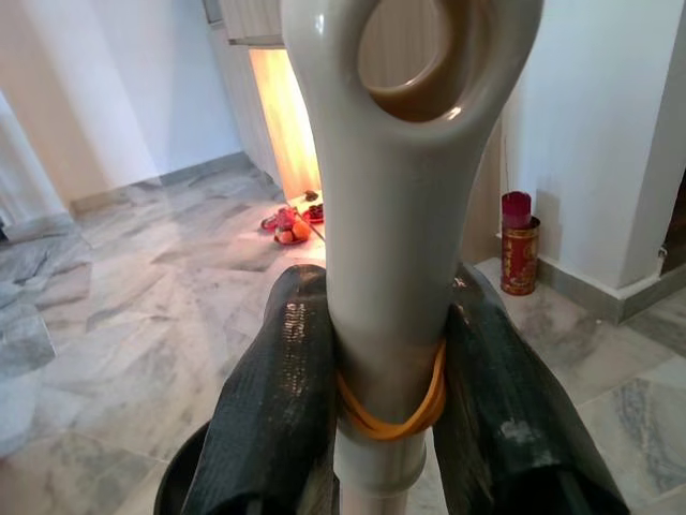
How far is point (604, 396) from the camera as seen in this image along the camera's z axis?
978 millimetres

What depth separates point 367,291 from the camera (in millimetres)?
66

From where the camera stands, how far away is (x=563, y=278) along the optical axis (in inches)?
49.15

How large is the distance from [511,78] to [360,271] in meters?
0.038

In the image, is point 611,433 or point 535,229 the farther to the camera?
point 535,229

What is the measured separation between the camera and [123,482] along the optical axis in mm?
984

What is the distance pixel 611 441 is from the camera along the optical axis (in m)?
0.902

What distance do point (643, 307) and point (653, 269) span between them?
0.358 ft

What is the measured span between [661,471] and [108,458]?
3.953 feet

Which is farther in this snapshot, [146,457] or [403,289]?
[146,457]

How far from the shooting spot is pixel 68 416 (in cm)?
118.4

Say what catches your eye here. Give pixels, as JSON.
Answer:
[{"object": "broom handle", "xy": [402, 225]}]

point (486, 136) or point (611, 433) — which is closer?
point (486, 136)

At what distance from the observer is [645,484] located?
840mm

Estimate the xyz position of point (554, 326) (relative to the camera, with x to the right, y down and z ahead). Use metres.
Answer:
(0.560, 0.189, 1.177)

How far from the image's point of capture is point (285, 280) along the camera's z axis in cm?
9.2

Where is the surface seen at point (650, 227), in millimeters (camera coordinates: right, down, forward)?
(712, -67, 1023)

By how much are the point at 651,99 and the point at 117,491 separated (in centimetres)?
140.8
